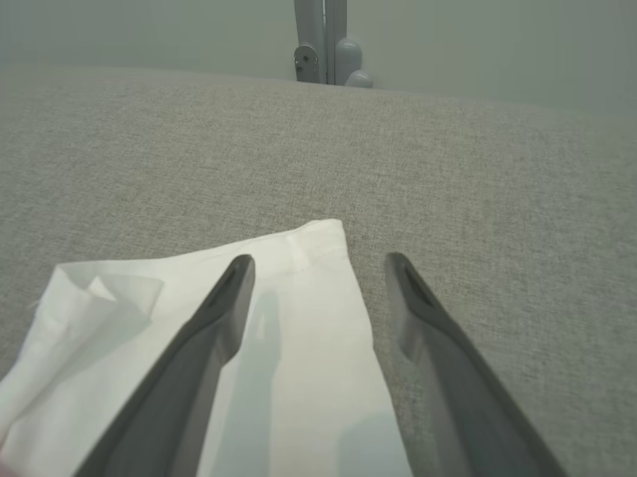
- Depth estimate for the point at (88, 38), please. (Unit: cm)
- 52.3 cm
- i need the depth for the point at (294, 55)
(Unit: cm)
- 47.9 cm
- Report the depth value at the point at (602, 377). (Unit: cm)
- 9.9 cm
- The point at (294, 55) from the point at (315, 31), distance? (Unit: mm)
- 47 mm
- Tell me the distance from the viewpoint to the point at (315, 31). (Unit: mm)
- 447 mm
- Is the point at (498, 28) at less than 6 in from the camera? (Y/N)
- N
